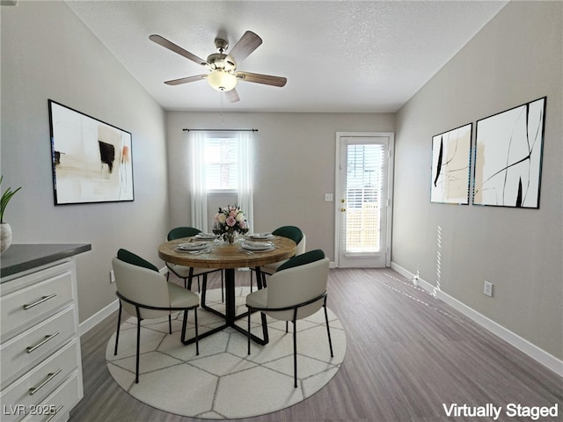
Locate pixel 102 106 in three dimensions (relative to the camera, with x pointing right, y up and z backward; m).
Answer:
(-1.74, 1.01, -2.37)

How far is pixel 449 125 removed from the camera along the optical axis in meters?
2.70

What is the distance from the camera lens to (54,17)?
1812 millimetres

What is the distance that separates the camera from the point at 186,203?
3963 millimetres

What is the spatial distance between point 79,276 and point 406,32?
11.7 ft

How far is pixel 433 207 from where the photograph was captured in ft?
9.83

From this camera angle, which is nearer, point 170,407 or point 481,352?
point 170,407

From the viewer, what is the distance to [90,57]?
85.4 inches

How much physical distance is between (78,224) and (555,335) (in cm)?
369

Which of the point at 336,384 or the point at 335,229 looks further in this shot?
the point at 335,229

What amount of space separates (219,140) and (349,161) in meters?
2.13

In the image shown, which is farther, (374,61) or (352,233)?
(352,233)

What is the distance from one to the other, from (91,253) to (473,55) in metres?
4.01

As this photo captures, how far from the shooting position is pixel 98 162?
7.63 ft

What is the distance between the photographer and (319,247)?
13.4 ft

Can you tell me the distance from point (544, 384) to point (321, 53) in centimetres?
310

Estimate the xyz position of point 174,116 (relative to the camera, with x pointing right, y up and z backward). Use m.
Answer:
(-1.69, 1.50, -3.86)

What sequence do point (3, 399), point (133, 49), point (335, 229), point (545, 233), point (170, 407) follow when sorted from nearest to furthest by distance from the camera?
point (3, 399)
point (170, 407)
point (545, 233)
point (133, 49)
point (335, 229)

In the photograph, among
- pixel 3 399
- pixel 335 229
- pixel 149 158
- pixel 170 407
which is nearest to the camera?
pixel 3 399

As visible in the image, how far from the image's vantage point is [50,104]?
179cm

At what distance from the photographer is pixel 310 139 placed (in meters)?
3.96

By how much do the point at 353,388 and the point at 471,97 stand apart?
276cm

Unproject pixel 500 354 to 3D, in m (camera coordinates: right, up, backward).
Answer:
(1.66, -1.09, -1.85)
